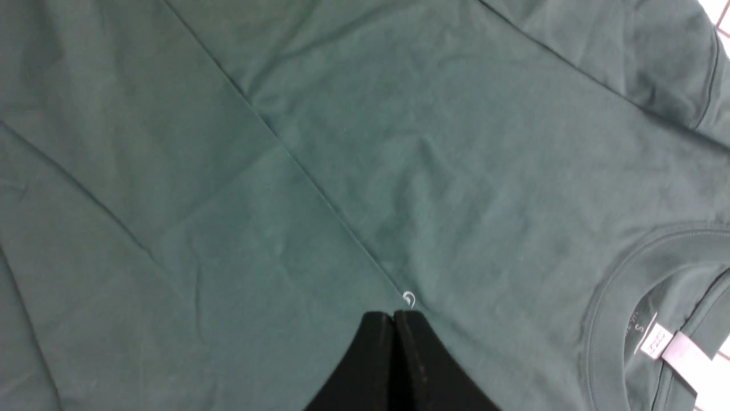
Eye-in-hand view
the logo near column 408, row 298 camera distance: 0.32m.
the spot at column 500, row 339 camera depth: 0.33m.
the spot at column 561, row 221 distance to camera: 0.34m.
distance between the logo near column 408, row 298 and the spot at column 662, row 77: 0.23m.
